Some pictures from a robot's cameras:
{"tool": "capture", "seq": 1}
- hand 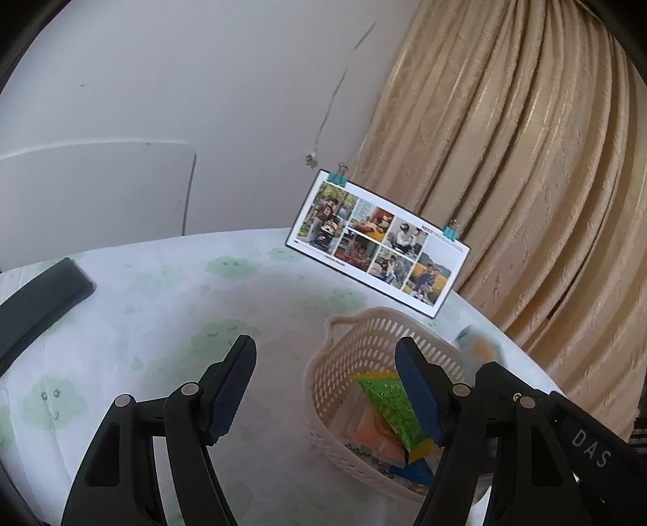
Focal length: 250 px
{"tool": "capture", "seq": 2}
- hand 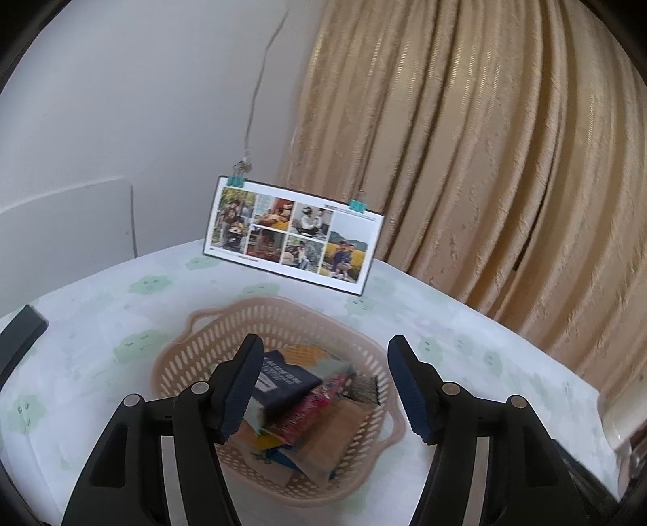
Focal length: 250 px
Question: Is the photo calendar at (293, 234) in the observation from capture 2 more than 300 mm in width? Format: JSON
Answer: {"answer": false}

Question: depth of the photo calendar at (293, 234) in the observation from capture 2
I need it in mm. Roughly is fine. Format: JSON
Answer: {"answer_mm": 402}

